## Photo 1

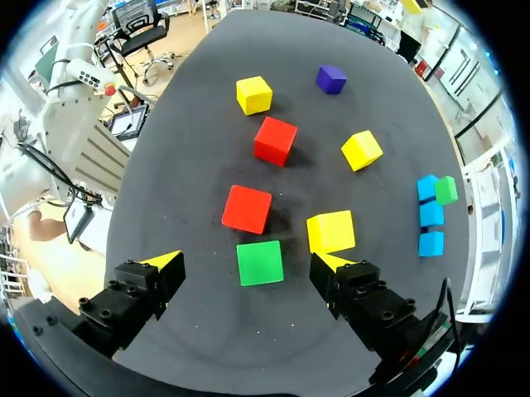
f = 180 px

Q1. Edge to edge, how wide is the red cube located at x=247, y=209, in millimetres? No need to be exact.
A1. About 30 millimetres

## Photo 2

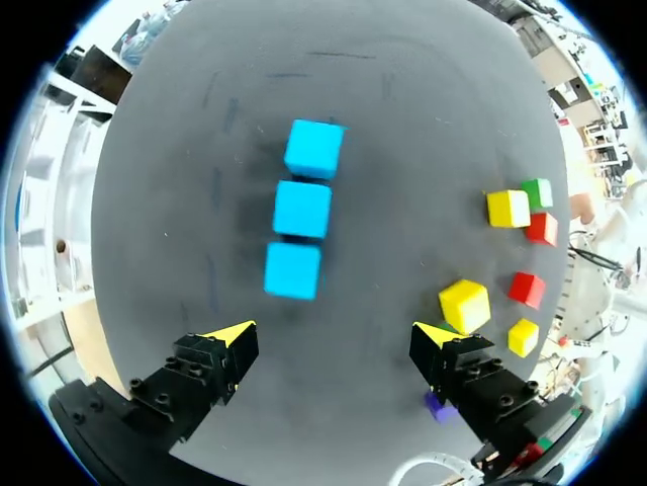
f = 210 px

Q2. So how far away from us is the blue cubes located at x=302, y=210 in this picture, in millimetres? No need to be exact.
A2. About 119 millimetres

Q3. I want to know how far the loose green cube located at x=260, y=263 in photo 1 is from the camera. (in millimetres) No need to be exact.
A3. About 111 millimetres

